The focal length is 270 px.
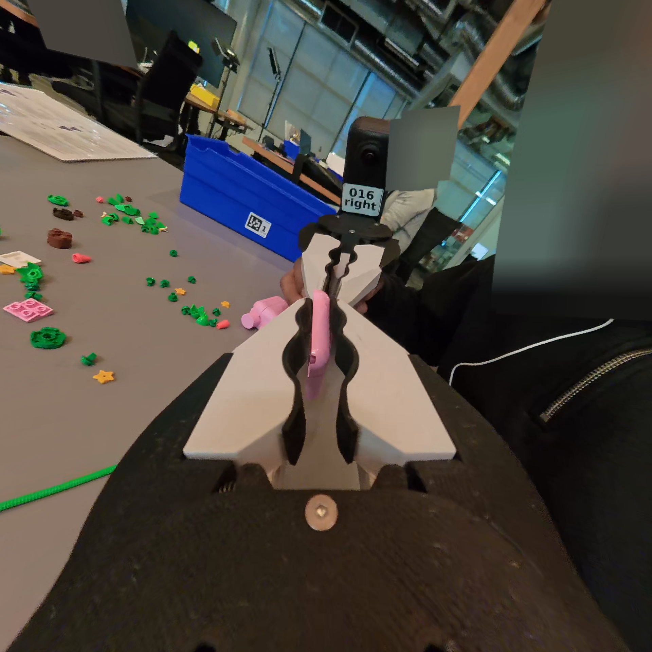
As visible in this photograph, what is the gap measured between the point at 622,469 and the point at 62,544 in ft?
0.941

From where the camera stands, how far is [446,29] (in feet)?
10.887

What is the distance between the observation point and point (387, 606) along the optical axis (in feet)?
0.131

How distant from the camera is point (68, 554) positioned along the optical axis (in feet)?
0.372

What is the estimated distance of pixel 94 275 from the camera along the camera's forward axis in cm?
24.1

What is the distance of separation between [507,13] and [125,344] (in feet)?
10.981

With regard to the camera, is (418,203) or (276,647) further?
(418,203)

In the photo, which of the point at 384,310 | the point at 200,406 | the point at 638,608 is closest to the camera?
the point at 200,406

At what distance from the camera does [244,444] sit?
2.58 inches

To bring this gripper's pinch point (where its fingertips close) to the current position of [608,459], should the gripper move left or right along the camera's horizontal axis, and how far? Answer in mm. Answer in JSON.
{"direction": "right", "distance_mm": 171}

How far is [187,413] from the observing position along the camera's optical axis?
0.073m

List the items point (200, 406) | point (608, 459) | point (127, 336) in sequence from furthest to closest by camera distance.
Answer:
point (127, 336)
point (608, 459)
point (200, 406)

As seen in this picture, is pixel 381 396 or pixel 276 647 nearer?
pixel 276 647

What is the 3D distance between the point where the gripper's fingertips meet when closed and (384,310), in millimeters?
275

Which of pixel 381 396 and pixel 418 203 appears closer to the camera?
pixel 381 396

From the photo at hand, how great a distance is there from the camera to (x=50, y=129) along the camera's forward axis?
42.6cm

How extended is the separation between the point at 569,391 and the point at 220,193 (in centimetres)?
51.8

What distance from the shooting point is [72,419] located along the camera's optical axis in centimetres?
15.1

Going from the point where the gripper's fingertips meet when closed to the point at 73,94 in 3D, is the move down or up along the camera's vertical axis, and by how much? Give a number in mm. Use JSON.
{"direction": "up", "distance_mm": 1362}

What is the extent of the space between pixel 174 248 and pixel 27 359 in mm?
220

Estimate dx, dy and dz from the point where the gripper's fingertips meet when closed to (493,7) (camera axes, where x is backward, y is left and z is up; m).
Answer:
(-2.649, -1.720, 3.243)

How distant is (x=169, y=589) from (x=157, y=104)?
2530mm

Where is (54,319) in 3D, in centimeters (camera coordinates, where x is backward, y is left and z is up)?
(-19.0, 18.9, 0.4)

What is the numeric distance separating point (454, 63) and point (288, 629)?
15.370ft

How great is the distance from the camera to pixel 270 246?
1.682 ft

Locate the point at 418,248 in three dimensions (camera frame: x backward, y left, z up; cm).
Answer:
(-191.6, -64.6, 54.1)

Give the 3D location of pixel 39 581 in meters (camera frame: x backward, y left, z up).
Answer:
(-0.105, 0.110, -0.098)
